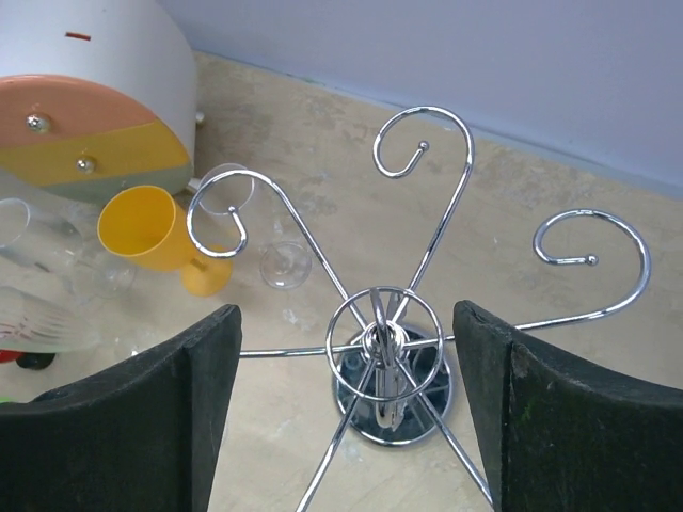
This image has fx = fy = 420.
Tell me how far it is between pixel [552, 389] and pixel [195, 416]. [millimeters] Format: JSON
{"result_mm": 82}
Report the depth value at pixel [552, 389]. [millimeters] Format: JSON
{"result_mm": 77}
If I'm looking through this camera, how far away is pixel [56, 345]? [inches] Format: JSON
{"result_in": 15.9}
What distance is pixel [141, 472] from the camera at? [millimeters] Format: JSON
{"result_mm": 78}
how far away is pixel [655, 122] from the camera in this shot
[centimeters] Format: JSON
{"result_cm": 49.3}
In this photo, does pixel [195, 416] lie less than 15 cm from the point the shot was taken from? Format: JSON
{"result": true}
